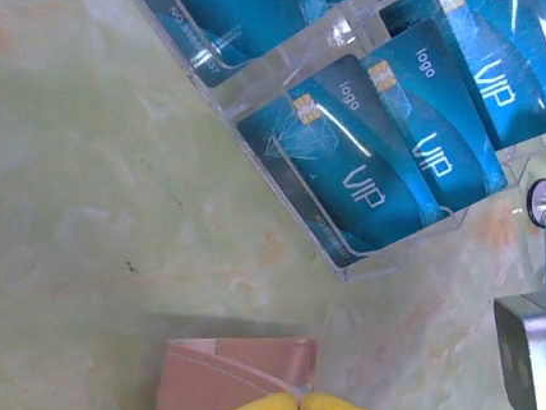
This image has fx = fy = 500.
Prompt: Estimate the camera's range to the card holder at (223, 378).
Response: 15.5 centimetres, roughly.

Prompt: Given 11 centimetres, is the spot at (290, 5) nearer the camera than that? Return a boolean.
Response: False

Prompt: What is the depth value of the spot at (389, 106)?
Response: It's roughly 20.6 centimetres from the lens.

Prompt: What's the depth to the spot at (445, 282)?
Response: I'd say 31.7 centimetres.

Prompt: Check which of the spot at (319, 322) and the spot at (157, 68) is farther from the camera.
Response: The spot at (319, 322) is the farther one.

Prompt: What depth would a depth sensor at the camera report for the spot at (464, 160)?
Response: Depth: 21.8 centimetres.

